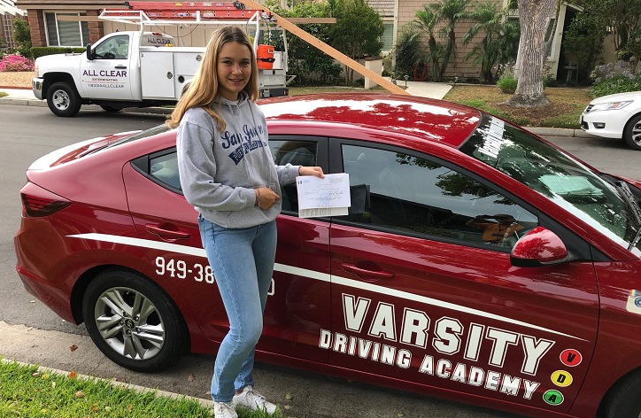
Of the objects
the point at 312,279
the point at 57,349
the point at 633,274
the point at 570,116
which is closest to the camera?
the point at 633,274

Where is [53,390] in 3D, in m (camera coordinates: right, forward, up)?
(-1.40, 2.95, -0.96)

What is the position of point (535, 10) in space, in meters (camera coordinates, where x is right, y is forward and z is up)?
(4.68, 11.96, 4.33)

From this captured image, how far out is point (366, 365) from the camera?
279 centimetres

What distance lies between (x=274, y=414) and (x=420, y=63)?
1872 centimetres

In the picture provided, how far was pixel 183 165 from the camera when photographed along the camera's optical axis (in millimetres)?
2297

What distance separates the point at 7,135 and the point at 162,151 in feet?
29.7

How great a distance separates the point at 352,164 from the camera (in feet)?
9.15

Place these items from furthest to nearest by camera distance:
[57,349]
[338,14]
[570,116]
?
[338,14] > [570,116] > [57,349]

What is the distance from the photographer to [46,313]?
4.05 m

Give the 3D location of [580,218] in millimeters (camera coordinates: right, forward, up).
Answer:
(1175, 2480, -42)

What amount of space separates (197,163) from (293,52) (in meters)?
17.0

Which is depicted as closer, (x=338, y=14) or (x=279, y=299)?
(x=279, y=299)

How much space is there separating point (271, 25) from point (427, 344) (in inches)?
462

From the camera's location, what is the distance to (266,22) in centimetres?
1255

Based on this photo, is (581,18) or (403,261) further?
(581,18)

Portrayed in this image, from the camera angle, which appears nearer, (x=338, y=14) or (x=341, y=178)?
(x=341, y=178)

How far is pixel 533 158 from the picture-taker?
3.00 meters

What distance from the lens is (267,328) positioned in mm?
2937

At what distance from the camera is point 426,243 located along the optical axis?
8.49 ft

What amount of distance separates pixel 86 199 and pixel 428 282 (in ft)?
6.30

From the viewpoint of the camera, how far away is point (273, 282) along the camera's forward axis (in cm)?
284

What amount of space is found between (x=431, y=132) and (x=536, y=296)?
37.7 inches
